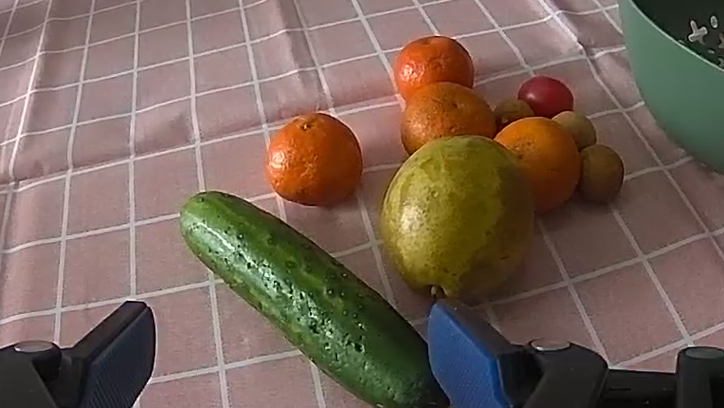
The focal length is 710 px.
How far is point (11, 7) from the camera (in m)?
0.560
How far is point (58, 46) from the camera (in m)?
0.494
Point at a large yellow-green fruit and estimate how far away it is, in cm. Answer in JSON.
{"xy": [458, 208], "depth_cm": 25.8}
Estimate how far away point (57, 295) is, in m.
0.326
